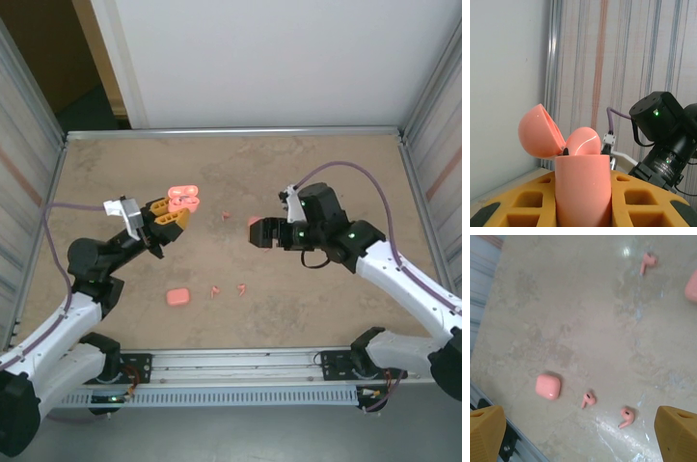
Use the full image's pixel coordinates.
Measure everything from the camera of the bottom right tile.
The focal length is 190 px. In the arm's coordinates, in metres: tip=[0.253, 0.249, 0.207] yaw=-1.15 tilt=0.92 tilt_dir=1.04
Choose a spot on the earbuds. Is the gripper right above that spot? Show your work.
Earbuds: pixel (588, 398)
Spot straight below the gripper: (669, 400)
Error right in the picture ≈ -0.121 m
Error up in the picture ≈ 0.002 m
Picture right, in the arm's axes = (cos(yaw), sin(yaw)) = (cos(-1.15), sin(-1.15)) = (0.408, -0.913)
Picture up, in the arm's axes = (-sin(yaw), cos(yaw)) = (0.913, 0.408)
Move = error right × picture right + error up × picture up = -0.121 × (0.408, -0.913) + 0.002 × (0.913, 0.408) = (-0.048, 0.111) m
New position = tip + move = (0.253, 0.249) + (-0.048, 0.111) = (0.205, 0.360) m
Length of the move = √((-0.048)² + 0.111²) = 0.121 m
Lined up (within 0.02 m)? 0.121 ≥ 0.02, so no
